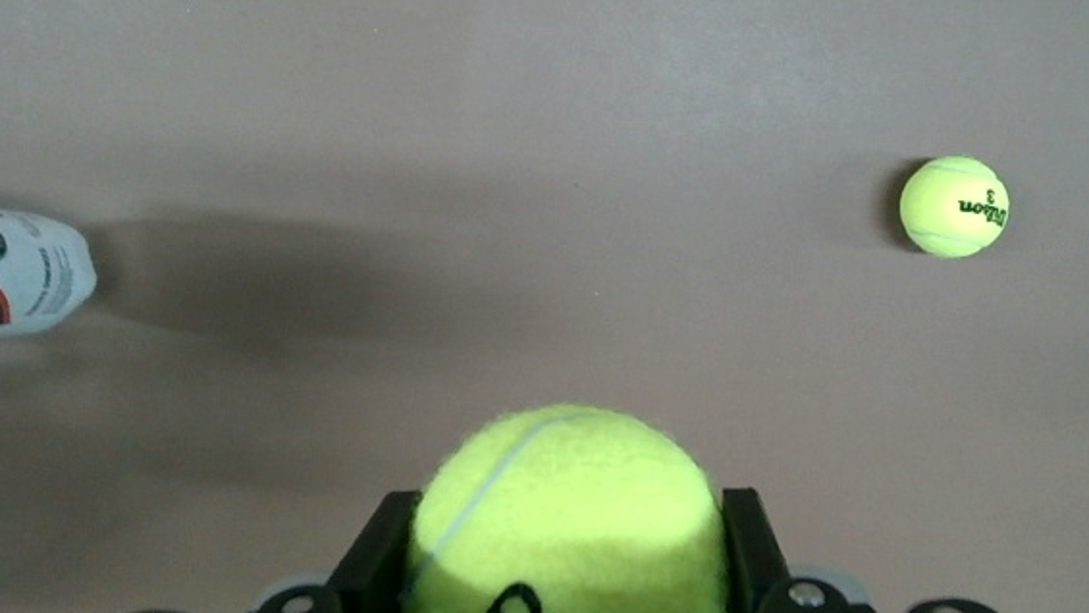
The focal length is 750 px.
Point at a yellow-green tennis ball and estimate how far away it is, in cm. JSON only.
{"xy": [953, 205], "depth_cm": 48.1}
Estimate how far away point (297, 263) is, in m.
0.52
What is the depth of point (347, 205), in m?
0.51
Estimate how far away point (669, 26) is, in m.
0.51
